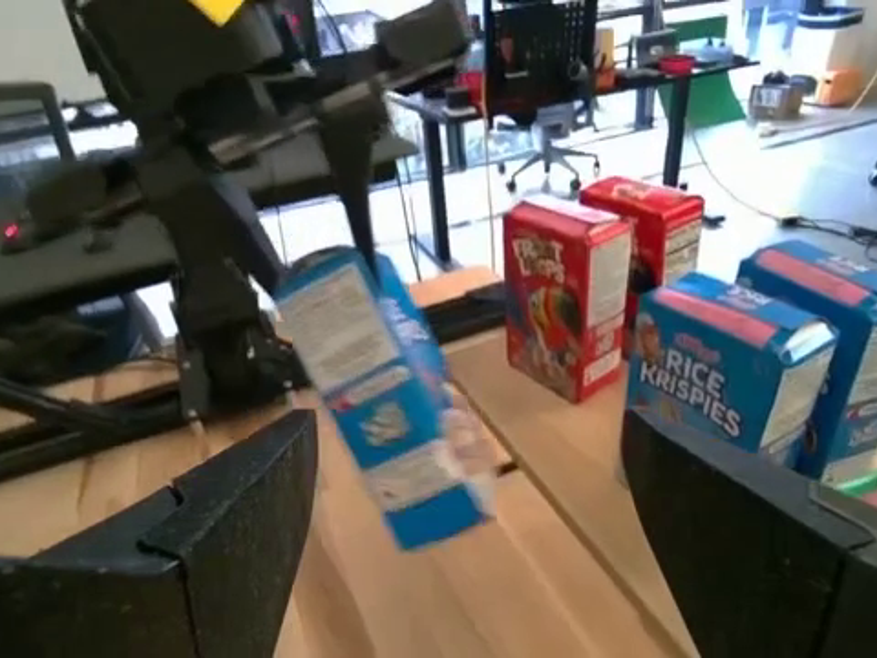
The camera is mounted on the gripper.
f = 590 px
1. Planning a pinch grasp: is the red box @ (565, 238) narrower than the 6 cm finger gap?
No
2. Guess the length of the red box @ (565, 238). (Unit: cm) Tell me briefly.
13.1 cm, roughly.
